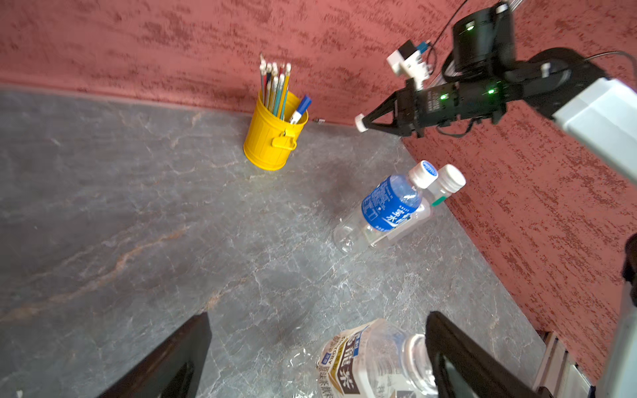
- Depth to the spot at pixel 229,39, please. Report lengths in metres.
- The camera is 0.407 metres from the spot at pixel 229,39.
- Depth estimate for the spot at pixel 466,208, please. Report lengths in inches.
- 29.5 inches or so.
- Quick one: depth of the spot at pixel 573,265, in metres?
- Maybe 0.569 metres.
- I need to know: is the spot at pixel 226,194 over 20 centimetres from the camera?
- Yes
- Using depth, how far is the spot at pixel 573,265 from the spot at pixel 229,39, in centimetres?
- About 93.5 centimetres, straight-line.
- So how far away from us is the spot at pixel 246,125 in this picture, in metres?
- Looks like 0.493 metres.
